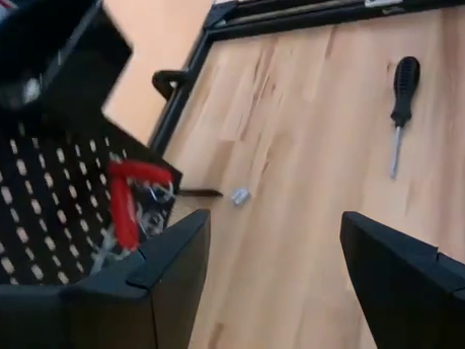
- How far would the fingers have to move in a straight line to touch the black screwdriver located at (407, 71)? Use a full sentence.
- The black screwdriver located at (407, 71) sits 34.7 cm from the gripper's fingertips.
